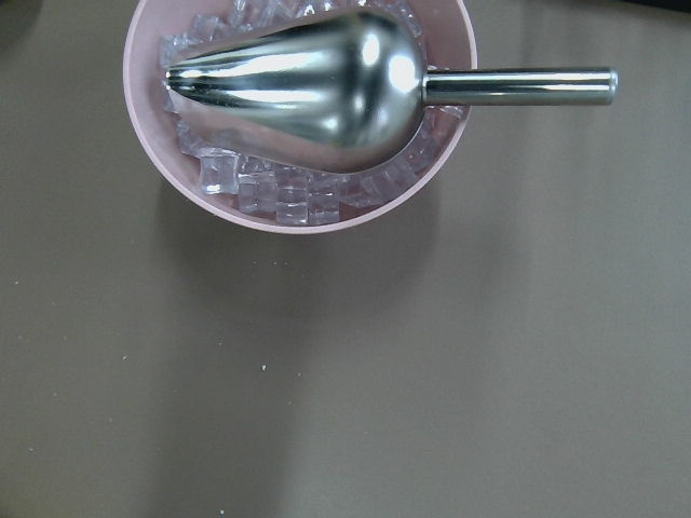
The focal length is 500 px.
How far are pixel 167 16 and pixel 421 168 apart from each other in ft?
0.585

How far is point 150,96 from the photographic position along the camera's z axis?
295 mm

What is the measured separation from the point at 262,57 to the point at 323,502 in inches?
10.99

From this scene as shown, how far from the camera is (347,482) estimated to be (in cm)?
33.4

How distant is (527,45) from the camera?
1.247 feet

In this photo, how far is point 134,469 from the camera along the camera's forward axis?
336mm

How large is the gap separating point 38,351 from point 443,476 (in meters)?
0.292

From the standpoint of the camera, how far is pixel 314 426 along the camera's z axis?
34.0 centimetres

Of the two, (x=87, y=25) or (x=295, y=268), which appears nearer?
(x=295, y=268)

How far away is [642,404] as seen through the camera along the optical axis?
34.1cm

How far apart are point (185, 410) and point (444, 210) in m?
0.229

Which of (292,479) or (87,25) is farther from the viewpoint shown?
(87,25)

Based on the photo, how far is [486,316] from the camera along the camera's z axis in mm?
350

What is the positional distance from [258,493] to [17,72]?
358 mm

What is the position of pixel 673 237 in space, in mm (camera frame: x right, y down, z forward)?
(234, -14, 358)

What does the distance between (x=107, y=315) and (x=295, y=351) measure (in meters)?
0.135

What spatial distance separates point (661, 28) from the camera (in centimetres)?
38.2

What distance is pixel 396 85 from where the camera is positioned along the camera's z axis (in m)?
0.256

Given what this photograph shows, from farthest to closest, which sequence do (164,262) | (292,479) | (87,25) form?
1. (87,25)
2. (164,262)
3. (292,479)

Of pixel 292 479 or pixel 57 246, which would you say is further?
pixel 57 246

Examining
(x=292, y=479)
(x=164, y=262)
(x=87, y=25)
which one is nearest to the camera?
(x=292, y=479)

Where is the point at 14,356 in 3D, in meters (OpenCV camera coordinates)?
(-0.232, 0.069, 0.348)

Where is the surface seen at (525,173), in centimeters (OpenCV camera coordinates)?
(13.0, -6.2, 36.5)
